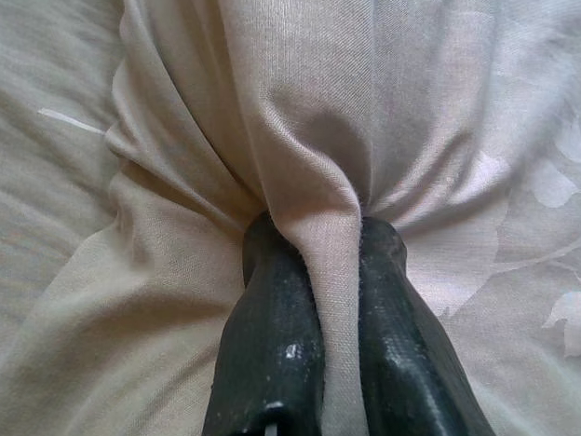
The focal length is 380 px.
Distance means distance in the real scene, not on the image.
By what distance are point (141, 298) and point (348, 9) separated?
0.253 feet

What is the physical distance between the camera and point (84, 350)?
3.57 inches

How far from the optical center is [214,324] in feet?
0.31

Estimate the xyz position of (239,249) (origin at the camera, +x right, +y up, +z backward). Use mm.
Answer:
(-13, -8, -98)

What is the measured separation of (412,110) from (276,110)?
40mm

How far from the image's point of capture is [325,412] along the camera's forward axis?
0.188 feet

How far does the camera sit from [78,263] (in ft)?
0.33

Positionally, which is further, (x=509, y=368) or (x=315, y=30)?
(x=509, y=368)

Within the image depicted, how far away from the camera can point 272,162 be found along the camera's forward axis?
0.06 metres

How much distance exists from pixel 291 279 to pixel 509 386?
78 millimetres

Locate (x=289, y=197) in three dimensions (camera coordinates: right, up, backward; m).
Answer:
(0.000, 0.003, -0.066)

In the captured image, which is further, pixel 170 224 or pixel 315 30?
pixel 170 224

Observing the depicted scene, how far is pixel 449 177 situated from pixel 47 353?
0.352ft

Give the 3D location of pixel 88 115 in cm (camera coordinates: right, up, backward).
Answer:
(-5.8, 2.9, -10.7)

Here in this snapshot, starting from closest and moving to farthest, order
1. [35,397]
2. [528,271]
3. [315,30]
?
[315,30] < [35,397] < [528,271]

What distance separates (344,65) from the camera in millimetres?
64

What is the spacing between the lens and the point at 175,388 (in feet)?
0.29

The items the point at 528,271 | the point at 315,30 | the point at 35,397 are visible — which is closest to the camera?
the point at 315,30

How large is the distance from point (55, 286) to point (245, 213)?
5.4cm

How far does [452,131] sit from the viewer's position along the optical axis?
0.09m

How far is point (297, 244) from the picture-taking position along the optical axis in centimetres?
6.5
